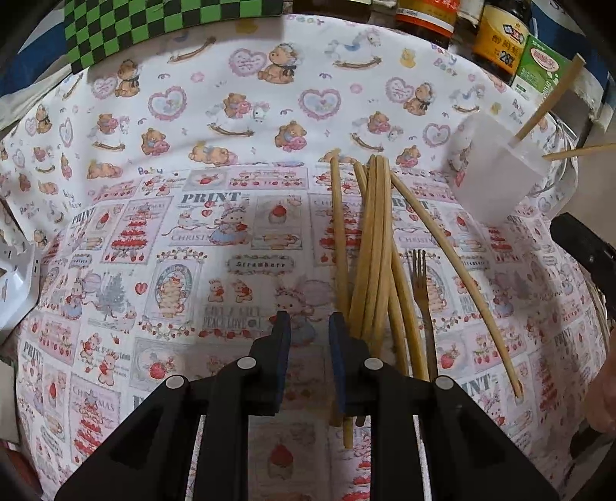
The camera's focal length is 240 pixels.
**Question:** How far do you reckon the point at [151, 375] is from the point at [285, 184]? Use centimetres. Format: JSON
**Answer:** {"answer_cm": 17.9}

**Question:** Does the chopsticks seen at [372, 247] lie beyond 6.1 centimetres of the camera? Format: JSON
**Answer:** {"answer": true}

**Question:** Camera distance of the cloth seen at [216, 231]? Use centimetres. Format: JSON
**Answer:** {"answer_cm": 16.5}

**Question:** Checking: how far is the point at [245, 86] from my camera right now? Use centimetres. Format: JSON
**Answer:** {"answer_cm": 15.1}

